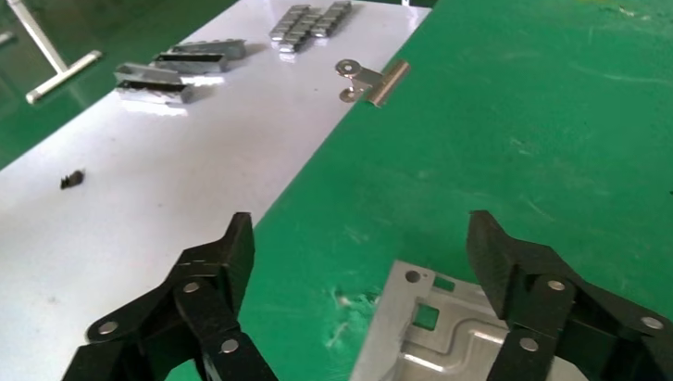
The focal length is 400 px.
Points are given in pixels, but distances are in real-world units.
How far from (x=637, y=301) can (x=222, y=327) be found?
0.249m

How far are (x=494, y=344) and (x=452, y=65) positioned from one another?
28.4 centimetres

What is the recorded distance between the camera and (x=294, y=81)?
63.3 centimetres

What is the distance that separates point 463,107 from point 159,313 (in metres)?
0.324

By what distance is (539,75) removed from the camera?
0.386 metres

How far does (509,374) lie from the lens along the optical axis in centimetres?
8.1

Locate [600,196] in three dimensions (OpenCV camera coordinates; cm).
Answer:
(18.8, 0.4, 28.7)

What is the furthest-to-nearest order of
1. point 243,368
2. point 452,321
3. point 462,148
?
point 462,148, point 452,321, point 243,368

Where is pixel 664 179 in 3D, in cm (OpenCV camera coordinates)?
(23.7, -0.8, 29.2)

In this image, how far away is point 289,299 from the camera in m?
0.258

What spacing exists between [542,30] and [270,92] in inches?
14.62

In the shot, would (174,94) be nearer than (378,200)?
No

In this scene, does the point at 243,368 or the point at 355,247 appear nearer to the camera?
the point at 243,368

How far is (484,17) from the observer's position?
1.533 ft

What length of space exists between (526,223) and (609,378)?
188 mm

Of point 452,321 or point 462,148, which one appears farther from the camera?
point 462,148

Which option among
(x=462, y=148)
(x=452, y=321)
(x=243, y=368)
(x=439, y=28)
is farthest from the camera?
(x=439, y=28)

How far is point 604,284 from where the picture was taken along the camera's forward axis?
24.4cm

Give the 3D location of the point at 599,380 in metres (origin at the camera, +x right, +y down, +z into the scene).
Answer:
(0.069, 0.050, 0.104)

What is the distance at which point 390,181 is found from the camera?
31.7cm

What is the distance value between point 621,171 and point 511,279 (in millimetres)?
241

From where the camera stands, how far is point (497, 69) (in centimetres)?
39.9

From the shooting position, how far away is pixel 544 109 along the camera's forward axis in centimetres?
35.4
